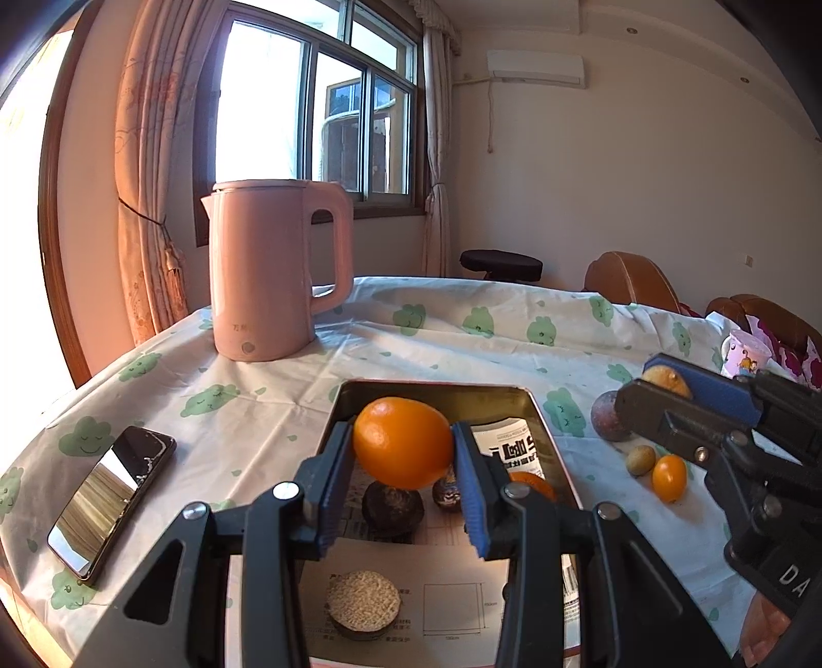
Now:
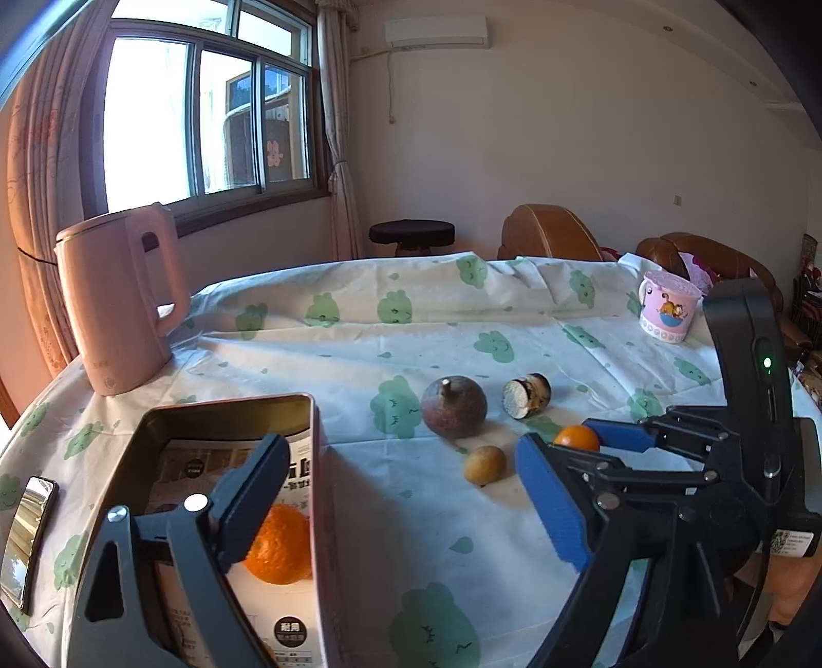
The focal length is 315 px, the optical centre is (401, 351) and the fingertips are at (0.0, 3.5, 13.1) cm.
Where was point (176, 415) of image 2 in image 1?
[373, 390]
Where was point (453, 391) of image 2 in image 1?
[624, 401]
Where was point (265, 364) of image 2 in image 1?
[435, 360]
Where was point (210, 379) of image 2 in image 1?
[376, 365]
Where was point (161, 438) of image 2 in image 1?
[348, 410]
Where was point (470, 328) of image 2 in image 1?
[600, 359]
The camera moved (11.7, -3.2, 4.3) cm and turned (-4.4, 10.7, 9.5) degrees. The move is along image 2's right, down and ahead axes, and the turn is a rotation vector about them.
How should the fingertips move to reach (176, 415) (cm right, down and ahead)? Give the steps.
Same point in image 1: (373, 390)
Lens distortion: too large to triangulate
Depth ≈ 19.8 cm
Right of the camera ≈ -17.7 cm
Down from the camera ≈ 5.0 cm
Offset = (right, down, depth) − fingertips = (-17.7, 5.0, 19.8) − (0.0, 3.5, 13.1) = (-17.7, 1.5, 6.7) cm
Would closing now pinch that exact spot? no
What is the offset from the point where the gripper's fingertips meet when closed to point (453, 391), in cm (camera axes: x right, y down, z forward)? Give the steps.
Same point in image 1: (624, 401)
Lens distortion: too large to triangulate
Depth ≈ 21.4 cm
Right of the camera = (x − centre x) × depth / focal length = (453 − 401) × 21.4 / 315 = 3.5 cm
Down from the camera = (y − centre y) × depth / focal length = (391 − 351) × 21.4 / 315 = 2.7 cm
Offset = (right, down, depth) − fingertips = (3.5, 2.7, 21.4) − (0.0, 3.5, 13.1) = (3.5, -0.8, 8.3) cm
Would closing now pinch that exact spot? no
